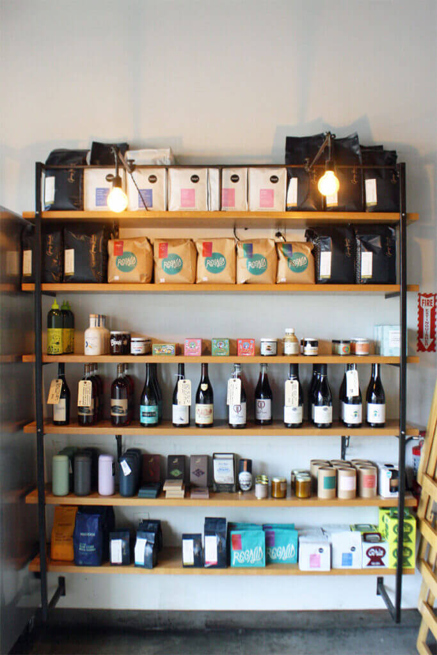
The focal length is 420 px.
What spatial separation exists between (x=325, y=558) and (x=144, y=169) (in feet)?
6.87

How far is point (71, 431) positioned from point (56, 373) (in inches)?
15.7

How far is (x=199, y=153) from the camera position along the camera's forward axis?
2.29m

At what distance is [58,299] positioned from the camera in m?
2.29

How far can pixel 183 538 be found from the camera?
6.86ft

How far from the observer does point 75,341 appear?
2.30 metres

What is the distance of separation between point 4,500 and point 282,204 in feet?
6.28

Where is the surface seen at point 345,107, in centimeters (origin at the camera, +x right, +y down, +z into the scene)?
(69, -119, 230)

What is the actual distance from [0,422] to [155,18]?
225cm

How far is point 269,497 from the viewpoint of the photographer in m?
2.11

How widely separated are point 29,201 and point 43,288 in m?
0.60

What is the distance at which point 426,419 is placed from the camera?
2.30 m

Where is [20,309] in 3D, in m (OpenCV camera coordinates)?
(-1.01, -0.09, 2.16)

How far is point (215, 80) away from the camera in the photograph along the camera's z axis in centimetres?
230

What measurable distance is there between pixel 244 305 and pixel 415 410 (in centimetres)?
109

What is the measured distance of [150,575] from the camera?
2305mm

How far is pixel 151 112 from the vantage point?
230 cm

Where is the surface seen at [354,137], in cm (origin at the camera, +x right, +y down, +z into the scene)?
(65, -92, 204)
